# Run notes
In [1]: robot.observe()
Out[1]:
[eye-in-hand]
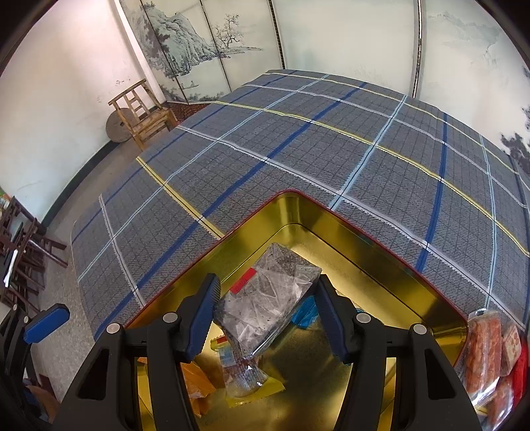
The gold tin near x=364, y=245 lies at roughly 12.5 centimeters from the camera.
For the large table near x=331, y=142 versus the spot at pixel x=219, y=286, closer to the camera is the spot at pixel x=219, y=286.
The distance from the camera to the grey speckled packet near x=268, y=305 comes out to 9.7 centimeters.
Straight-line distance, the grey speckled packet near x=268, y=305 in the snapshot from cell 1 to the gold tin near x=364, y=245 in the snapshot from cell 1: 7.5 centimeters.
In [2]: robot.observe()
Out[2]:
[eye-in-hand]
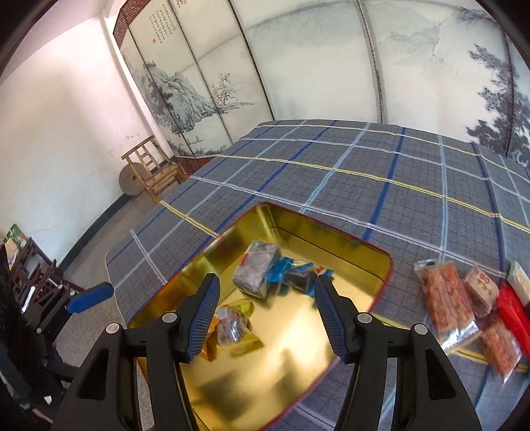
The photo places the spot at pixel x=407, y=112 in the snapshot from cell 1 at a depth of 27.4 centimeters.
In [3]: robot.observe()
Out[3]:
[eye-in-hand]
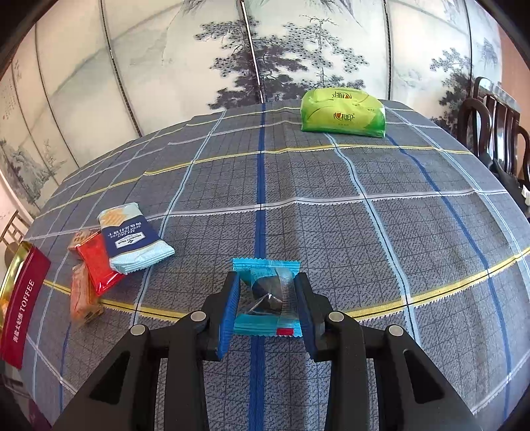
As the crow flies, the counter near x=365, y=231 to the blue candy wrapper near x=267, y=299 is 10.2 centimeters.
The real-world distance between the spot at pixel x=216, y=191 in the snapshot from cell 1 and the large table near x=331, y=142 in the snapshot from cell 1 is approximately 16.1 centimeters.
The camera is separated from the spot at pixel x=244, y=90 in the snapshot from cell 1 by 41.8 centimeters.
